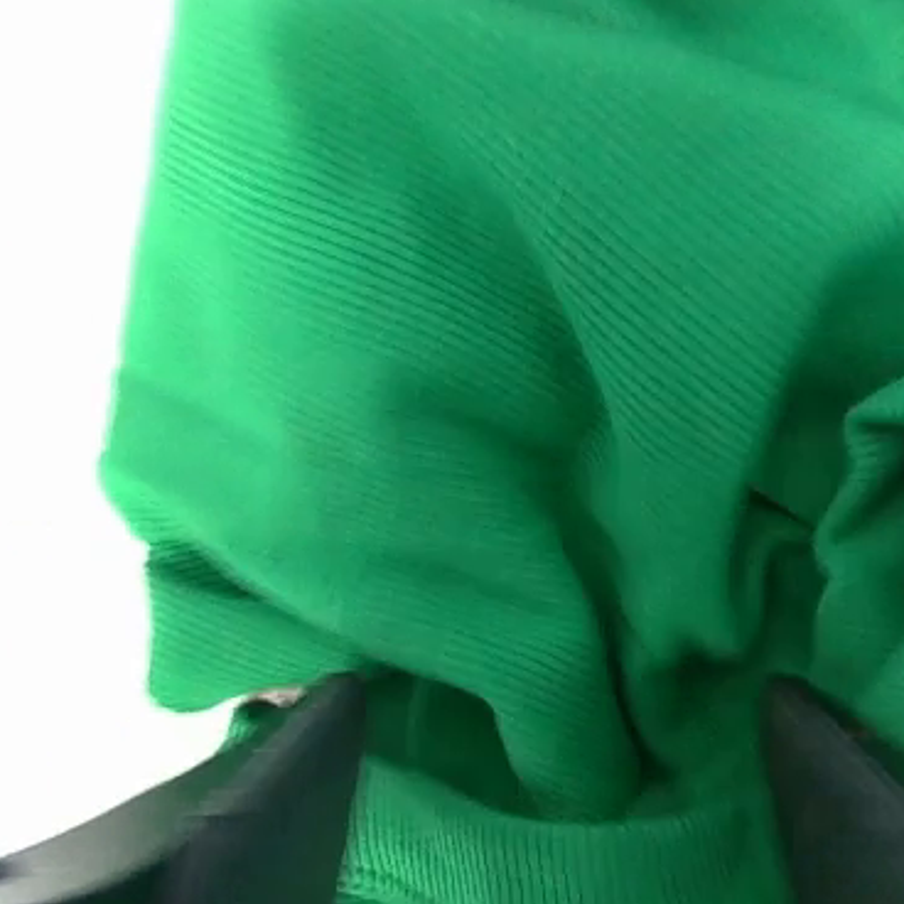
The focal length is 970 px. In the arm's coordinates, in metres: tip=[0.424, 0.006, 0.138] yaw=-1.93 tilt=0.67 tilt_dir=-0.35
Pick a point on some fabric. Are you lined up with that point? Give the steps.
Fabric: pixel (598, 374)
Spot straight below the gripper: (560, 696)
Offset right in the picture ≈ 0.006 m
Offset up in the picture ≈ 0.049 m
Picture right, in the arm's axes = (cos(yaw), sin(yaw)) = (cos(-1.93), sin(-1.93)) = (-0.352, -0.936)
Picture up, in the arm's axes = (-sin(yaw), cos(yaw)) = (0.936, -0.352)
Move = offset right * picture right + offset up * picture up = 0.006 * (-0.352, -0.936) + 0.049 * (0.936, -0.352) = (0.044, -0.023) m
New position = tip + move = (0.424, 0.006) + (0.044, -0.023) = (0.468, -0.017) m
Distance to move = sqrt(0.044^2 + (-0.023)^2) = 0.050 m
Lined up (within 0.02 m)? 0.050 >= 0.02, so no
